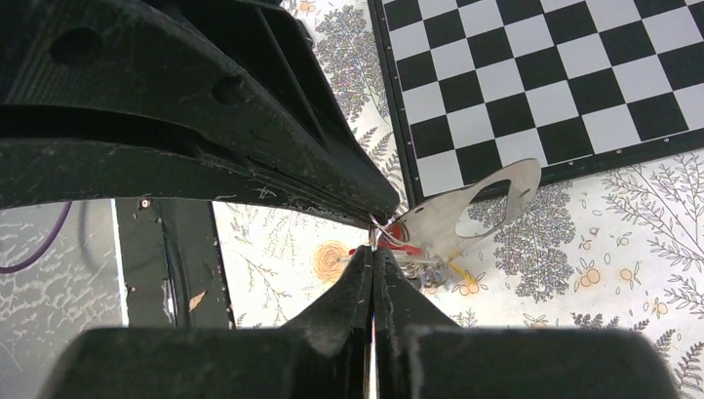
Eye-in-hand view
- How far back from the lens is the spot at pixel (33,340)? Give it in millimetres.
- That's 501 millimetres.
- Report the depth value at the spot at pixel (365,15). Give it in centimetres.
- Around 46.5 centimetres.
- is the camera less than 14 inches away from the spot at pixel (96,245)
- no
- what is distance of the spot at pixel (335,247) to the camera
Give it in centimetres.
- The depth is 40.8 centimetres.
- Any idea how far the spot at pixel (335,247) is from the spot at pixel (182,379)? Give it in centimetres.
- 37.8 centimetres or so.
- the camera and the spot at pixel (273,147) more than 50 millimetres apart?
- yes
